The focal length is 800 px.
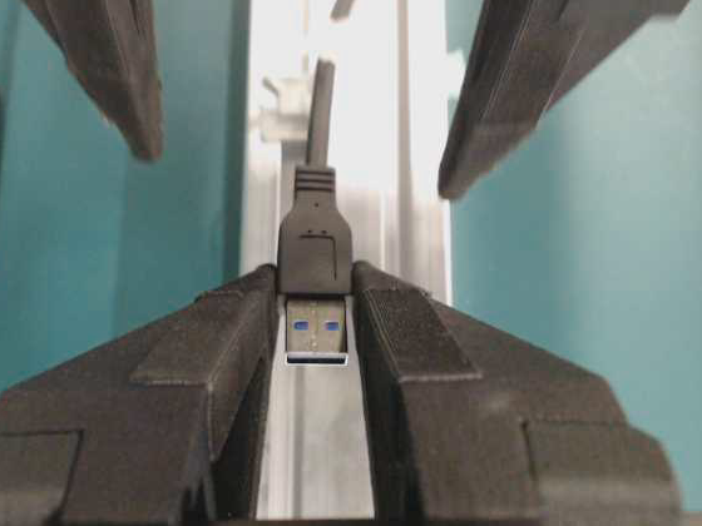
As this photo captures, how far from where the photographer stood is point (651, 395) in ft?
0.78

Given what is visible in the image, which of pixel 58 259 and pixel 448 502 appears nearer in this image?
pixel 448 502

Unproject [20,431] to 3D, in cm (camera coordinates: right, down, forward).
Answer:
(-3.2, 1.7, 7.8)

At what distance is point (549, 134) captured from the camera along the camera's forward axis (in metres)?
0.26

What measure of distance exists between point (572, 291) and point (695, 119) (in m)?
0.07

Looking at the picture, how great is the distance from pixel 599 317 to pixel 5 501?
0.20m

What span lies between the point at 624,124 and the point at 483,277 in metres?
0.07

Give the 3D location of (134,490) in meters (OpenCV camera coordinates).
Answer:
(-0.019, 0.020, 0.070)

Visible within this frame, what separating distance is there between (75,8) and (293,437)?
5.64 inches

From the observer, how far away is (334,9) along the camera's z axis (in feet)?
0.83

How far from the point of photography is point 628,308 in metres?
0.24

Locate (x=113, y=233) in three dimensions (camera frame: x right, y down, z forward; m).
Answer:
(-0.076, -0.009, 0.254)

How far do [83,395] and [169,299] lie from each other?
0.17m

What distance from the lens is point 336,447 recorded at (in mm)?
220

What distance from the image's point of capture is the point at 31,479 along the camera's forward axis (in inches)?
2.79

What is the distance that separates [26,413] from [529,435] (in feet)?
0.17

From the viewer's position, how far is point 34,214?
0.26 m

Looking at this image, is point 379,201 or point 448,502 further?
point 379,201

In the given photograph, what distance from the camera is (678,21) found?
269 mm

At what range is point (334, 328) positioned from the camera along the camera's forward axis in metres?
0.16
